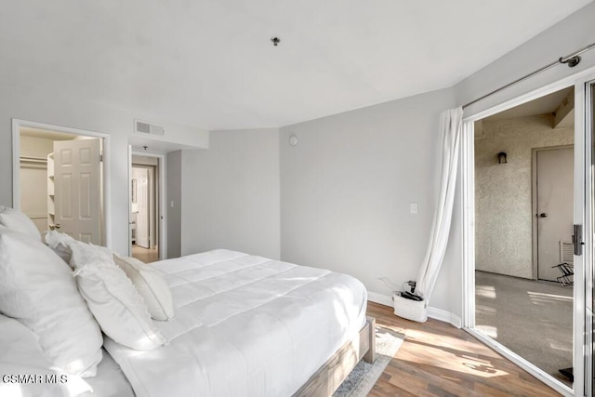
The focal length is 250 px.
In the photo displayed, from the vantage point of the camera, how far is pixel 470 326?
2.52 metres

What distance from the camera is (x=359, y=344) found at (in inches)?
72.8

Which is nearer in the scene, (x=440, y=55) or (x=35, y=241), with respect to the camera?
(x=35, y=241)

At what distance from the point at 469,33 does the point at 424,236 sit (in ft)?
6.30

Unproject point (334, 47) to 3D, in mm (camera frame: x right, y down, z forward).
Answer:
(287, -1178, 1993)

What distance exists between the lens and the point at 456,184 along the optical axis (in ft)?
8.57

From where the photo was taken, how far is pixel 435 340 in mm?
2334

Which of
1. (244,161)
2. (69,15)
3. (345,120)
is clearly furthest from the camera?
(244,161)

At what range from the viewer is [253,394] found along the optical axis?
1093 millimetres

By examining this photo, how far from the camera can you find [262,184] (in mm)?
4238

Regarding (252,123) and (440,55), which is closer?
(440,55)

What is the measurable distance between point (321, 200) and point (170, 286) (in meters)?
2.38

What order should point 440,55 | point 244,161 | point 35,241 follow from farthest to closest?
1. point 244,161
2. point 440,55
3. point 35,241

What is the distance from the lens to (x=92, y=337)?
37.9 inches

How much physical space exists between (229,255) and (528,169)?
4.67 metres

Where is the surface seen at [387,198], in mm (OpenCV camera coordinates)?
(1100, 0, 3125)

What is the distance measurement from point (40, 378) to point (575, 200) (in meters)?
2.72

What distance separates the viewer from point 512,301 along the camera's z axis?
3.18m

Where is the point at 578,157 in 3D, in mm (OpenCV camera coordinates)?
(1788, -260, 1620)

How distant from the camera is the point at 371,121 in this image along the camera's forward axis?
3.24 metres

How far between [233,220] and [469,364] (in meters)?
3.47

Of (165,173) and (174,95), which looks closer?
(174,95)

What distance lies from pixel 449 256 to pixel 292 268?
1712 millimetres
